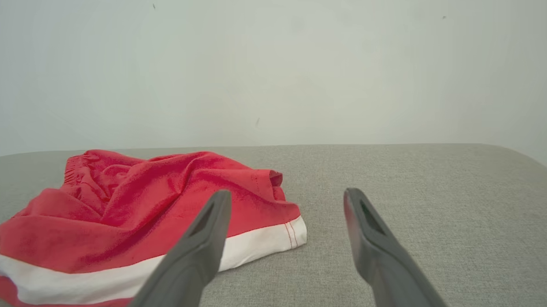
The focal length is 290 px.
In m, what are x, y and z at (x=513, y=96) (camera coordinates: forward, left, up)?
(0.564, -0.510, 0.124)

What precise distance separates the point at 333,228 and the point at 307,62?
0.43 metres

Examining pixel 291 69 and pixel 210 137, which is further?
pixel 210 137

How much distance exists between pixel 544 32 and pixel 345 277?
0.65 meters

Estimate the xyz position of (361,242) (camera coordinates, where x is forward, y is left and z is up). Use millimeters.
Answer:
(83, -27, -28)

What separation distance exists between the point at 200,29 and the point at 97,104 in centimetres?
32.1

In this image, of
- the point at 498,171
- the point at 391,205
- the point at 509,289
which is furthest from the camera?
the point at 498,171

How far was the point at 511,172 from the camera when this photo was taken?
1.168ft

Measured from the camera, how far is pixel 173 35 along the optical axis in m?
0.64

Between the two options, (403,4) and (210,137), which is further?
(210,137)

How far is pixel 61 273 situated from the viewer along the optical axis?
0.22 meters

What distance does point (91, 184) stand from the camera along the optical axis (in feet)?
1.05

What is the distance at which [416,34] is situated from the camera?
56.1 centimetres

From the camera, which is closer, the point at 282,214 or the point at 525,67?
the point at 282,214

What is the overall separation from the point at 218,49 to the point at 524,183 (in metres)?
0.59

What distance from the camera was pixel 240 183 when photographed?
257 mm

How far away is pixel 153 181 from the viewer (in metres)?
0.29

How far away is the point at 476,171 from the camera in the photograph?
36.1 cm

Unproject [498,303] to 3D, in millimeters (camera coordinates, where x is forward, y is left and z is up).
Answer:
(183, -171, -113)

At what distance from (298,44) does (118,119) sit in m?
0.47

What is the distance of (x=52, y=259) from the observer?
221mm

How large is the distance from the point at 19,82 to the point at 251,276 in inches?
32.50

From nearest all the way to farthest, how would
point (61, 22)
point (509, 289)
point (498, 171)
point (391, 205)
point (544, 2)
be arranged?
point (509, 289), point (391, 205), point (498, 171), point (544, 2), point (61, 22)
